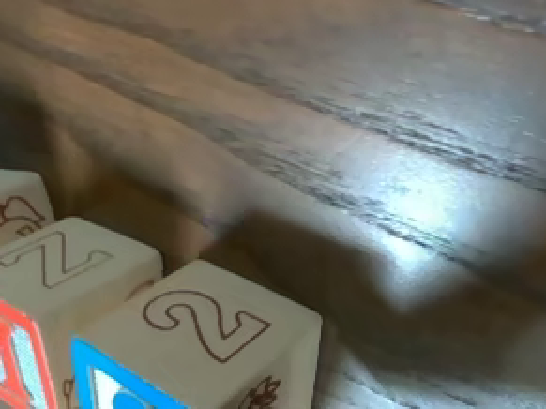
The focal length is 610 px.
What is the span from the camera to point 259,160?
97 millimetres

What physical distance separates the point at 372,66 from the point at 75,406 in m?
0.08

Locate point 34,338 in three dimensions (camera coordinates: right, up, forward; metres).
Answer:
(-0.040, -0.023, 0.101)

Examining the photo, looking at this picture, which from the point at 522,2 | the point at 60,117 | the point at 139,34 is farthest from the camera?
the point at 60,117

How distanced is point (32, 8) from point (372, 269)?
0.08 metres

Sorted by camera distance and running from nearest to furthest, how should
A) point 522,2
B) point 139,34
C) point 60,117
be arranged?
point 522,2
point 139,34
point 60,117

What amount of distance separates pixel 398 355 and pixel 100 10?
3.01 inches

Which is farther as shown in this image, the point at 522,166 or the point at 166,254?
the point at 166,254

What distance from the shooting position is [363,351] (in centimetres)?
9.8

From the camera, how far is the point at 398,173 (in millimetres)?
83

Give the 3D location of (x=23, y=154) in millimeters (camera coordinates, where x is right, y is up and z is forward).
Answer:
(-57, 11, 139)

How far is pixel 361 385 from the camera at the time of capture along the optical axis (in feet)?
0.33

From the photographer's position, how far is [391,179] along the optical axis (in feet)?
0.28

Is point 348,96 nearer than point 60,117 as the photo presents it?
Yes

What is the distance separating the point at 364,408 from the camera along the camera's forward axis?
103 mm

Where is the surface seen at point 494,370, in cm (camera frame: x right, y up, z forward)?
(3.1, -2.4, 8.5)

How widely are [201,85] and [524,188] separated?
0.05m

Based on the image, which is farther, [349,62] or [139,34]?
[139,34]

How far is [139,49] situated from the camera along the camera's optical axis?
10.5 cm

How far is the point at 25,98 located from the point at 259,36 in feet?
0.22

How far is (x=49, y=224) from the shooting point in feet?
0.45

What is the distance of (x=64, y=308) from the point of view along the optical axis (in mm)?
103

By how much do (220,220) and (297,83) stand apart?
3.1 cm
